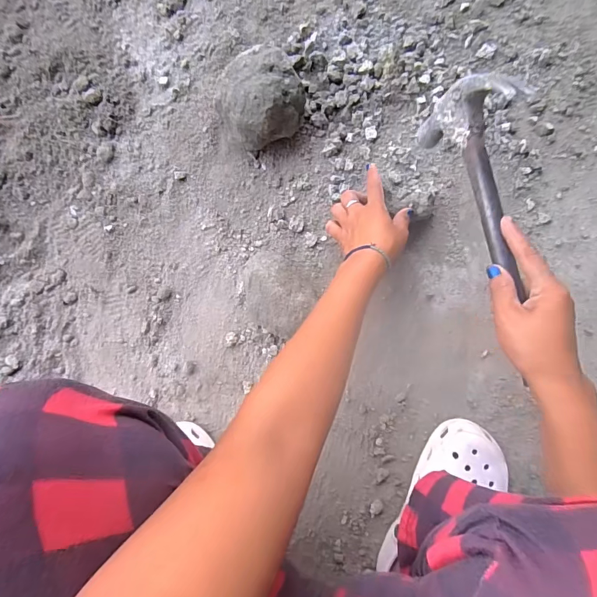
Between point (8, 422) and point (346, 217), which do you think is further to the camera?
point (346, 217)

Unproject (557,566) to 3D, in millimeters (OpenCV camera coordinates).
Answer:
(105, 109, 155)

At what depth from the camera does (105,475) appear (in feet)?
0.649

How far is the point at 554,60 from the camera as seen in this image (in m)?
0.505

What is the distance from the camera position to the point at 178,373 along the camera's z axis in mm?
536

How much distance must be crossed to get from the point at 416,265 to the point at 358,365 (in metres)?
0.156

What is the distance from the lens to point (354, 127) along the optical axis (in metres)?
0.528

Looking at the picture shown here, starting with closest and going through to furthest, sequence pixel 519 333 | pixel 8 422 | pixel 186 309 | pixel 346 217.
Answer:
pixel 8 422 < pixel 519 333 < pixel 346 217 < pixel 186 309

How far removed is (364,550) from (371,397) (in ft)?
0.645

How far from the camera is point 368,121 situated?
0.525 meters

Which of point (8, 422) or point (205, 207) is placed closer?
point (8, 422)

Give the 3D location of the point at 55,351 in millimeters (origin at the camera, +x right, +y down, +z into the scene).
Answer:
(-357, 77, 557)

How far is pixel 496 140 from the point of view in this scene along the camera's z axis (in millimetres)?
506

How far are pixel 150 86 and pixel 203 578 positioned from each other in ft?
2.019

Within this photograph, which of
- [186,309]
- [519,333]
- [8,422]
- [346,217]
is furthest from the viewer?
[186,309]

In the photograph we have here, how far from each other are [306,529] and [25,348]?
1.556ft

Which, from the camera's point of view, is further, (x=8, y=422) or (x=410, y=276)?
(x=410, y=276)

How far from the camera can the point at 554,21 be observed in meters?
0.508

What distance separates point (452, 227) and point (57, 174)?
0.576 meters

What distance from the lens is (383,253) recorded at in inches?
16.28

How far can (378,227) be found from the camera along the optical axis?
0.430 m

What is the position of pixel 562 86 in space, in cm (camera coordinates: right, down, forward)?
(35.0, -28.1, 50.4)

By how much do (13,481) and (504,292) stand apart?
14.06 inches
